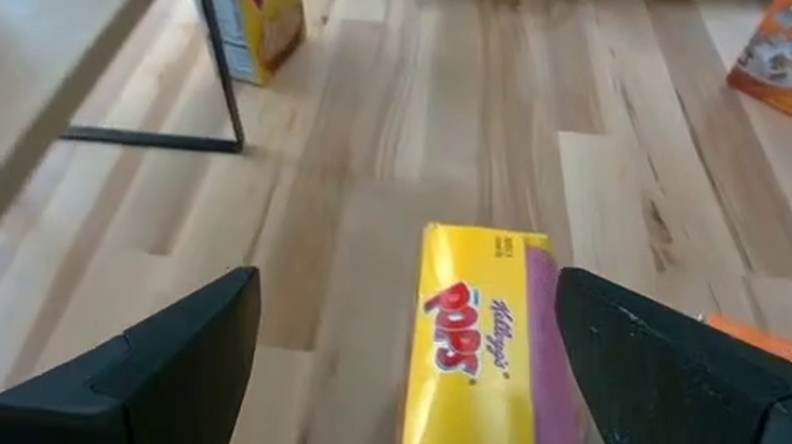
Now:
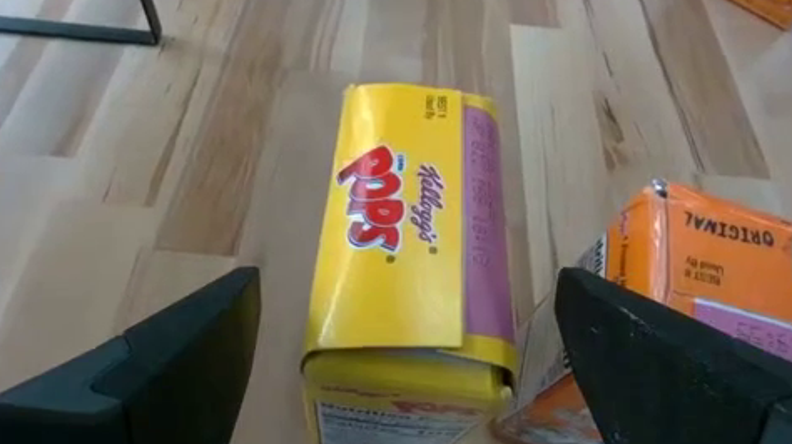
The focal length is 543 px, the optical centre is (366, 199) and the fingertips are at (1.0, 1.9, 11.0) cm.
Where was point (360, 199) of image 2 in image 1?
[444, 328]
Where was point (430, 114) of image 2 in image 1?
[499, 253]
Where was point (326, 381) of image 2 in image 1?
out of view
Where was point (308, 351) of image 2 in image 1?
out of view
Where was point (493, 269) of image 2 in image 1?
[557, 391]
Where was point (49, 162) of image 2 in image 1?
[150, 259]
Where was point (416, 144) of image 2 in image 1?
[489, 281]
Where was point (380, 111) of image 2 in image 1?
[457, 250]
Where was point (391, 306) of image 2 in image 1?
[475, 423]
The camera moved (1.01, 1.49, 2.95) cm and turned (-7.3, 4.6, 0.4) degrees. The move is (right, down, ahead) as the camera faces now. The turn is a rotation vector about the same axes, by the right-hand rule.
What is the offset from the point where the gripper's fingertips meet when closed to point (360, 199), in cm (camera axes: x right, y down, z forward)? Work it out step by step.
Match in image 1: (444, 328)
Lens distortion: small
With the camera's turn undone = (444, 328) rotated by (7.3, -4.6, -0.4) degrees = (399, 256)
Parallax in y = 256 - 199 = 57 px
Pixels from centre = 256 - 199 = 57 px
Depth = (focal length * move down - pixels from centre * move ahead) / parallax = (543 * 1.49 - 57 * 2.95) / 57 = (809.07 - 168.15) / 57 = 640.92 / 57 = 11.2 cm
Right of the camera = (x - centre x) * depth / focal length = (360 - 366) * 11.2 / 543 = -0.1 cm
Down from the camera = (y - centre y) * depth / focal length = (199 - 199) * 11.2 / 543 = 0.0 cm
From the fingertips = (right, down, depth) - fingertips = (-0.1, 0.0, 11.2) - (1.0, 1.9, 11.0) = (-1.1, -1.9, 0.2) cm
Between the fingers? maybe
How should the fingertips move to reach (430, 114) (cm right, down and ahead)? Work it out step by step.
Match in image 1: (499, 253)
Lens distortion: small
With the camera's turn undone = (499, 253) rotated by (7.3, -4.6, -0.4) degrees = (453, 183)
Parallax in y = 183 - 114 = 69 px
Pixels from centre = 183 - 199 = -16 px
Depth = (focal length * move down - pixels from centre * move ahead) / parallax = (543 * 1.49 - (-16) * 2.95) / 69 = (809.07 - (-47.2)) / 69 = 856.27 / 69 = 12.4 cm
Right of the camera = (x - centre x) * depth / focal length = (430 - 366) * 12.4 / 543 = 1.5 cm
Down from the camera = (y - centre y) * depth / focal length = (114 - 199) * 12.4 / 543 = -1.9 cm
From the fingertips = (right, down, depth) - fingertips = (1.5, -1.9, 12.4) - (1.0, 1.9, 11.0) = (0.5, -3.8, 1.4) cm
Between the fingers? no
